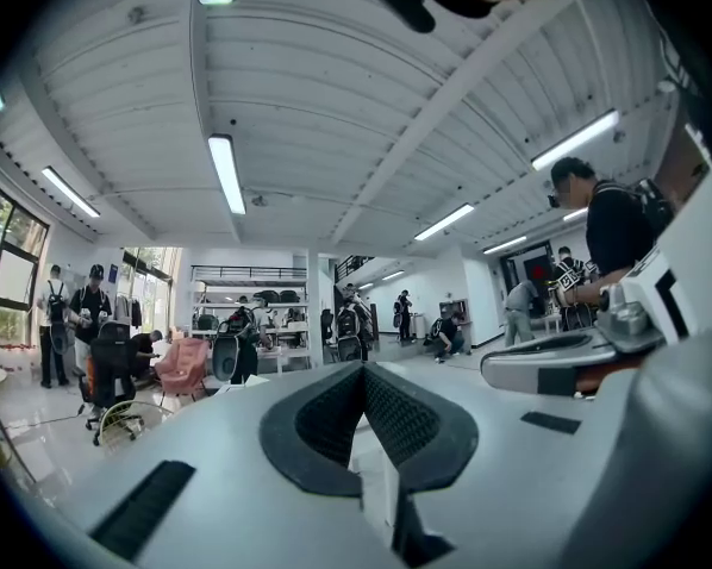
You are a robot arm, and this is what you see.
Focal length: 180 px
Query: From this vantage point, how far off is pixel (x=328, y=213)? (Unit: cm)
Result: Depth: 285.0 centimetres.
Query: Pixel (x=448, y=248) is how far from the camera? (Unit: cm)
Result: That's 465.8 centimetres.
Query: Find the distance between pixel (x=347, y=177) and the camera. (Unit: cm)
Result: I'd estimate 206.3 centimetres.
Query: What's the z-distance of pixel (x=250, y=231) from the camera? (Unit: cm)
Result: About 315.0 centimetres from the camera.
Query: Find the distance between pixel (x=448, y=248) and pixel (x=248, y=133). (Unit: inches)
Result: Just about 197.5 inches.
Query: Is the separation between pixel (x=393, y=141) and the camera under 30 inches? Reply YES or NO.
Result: NO
